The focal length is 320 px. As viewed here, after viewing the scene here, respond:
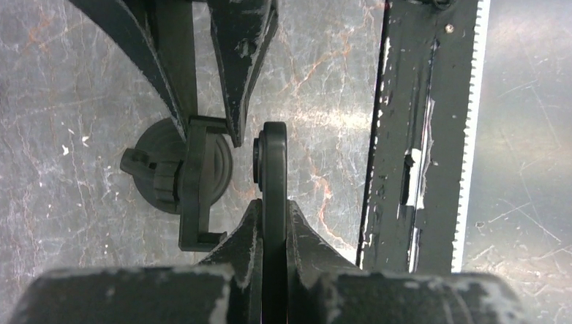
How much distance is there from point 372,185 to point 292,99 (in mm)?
141

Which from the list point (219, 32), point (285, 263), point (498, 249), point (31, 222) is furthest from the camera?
point (498, 249)

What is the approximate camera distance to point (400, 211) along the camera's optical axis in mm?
385

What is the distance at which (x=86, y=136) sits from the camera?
1.172 ft

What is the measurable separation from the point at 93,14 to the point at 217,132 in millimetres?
84

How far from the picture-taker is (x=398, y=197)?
1.266 ft

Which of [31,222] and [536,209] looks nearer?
[31,222]

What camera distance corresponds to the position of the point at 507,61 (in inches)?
15.85

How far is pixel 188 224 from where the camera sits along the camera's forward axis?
170 millimetres

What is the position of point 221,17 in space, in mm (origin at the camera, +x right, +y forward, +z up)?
(-22, 108, 49)

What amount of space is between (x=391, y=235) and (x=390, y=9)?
0.279 metres

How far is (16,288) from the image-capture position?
0.344 m

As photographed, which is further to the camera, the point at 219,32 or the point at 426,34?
the point at 426,34

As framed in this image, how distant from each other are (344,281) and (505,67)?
0.477m

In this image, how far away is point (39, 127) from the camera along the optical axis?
1.158ft

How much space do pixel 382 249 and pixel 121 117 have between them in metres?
0.345

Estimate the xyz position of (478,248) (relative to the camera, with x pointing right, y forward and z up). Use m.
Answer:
(0.238, 0.389, -0.107)

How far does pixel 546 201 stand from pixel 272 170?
17.87 inches

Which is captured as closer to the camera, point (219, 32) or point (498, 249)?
point (219, 32)

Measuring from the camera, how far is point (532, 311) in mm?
392

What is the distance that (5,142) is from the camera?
0.349 meters

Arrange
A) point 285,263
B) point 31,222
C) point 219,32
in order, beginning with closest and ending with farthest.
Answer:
point 285,263
point 219,32
point 31,222

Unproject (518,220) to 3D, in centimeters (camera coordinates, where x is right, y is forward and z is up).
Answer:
(29.2, 39.5, -7.3)
